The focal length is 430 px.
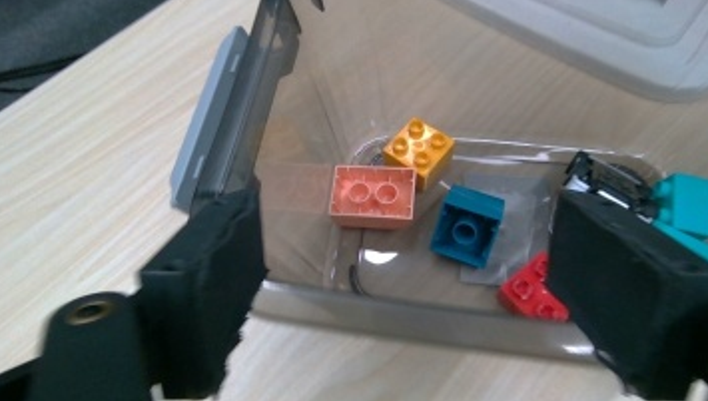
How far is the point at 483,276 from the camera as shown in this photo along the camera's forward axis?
24.4 cm

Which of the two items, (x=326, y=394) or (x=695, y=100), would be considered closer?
(x=326, y=394)

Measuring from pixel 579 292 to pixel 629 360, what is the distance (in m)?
0.017

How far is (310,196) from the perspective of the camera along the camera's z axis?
9.05 inches

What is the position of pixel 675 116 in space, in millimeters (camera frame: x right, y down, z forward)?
(210, -55, 273)

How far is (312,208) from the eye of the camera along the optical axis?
23.3 centimetres

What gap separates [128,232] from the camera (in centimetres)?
29.1

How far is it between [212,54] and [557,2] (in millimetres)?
270

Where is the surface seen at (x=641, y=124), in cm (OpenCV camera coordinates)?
(18.8, -5.0, 27.4)

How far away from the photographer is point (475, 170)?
0.274m

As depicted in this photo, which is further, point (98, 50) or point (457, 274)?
point (98, 50)

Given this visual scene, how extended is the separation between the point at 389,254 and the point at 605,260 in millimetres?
182

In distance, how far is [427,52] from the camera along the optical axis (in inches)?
12.65

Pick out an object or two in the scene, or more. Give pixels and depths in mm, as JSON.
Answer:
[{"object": "orange brick", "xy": [421, 152], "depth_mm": 255}, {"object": "bin", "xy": [278, 84], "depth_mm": 183}, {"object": "red brick", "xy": [529, 292], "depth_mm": 214}, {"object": "salmon brick", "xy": [373, 196], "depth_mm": 250}, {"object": "teal brick", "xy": [465, 226], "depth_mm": 243}]

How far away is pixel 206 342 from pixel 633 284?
72 mm

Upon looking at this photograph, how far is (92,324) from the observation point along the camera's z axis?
0.064 meters

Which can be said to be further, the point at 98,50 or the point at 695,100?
the point at 98,50

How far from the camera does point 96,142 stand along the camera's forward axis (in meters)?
0.327
